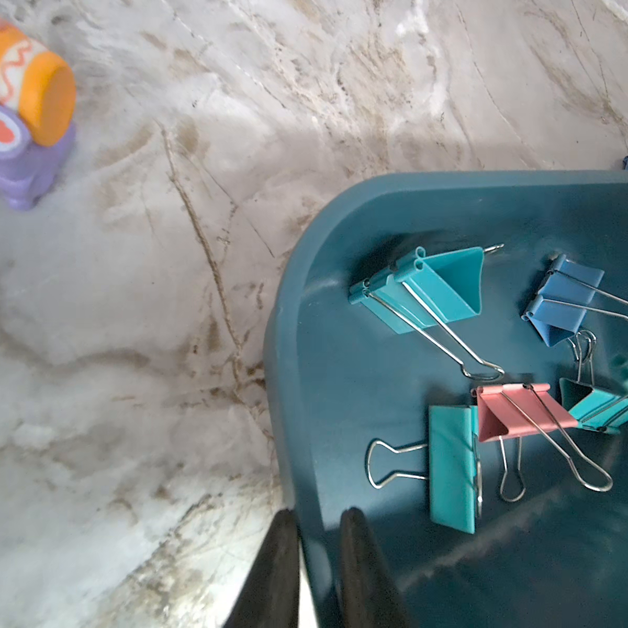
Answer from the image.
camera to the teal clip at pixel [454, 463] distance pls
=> 159 millimeters.
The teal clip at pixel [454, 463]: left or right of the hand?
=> Right.
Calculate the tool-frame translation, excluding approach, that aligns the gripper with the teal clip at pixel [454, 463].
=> 59 millimeters to the right, then 36 millimeters down.
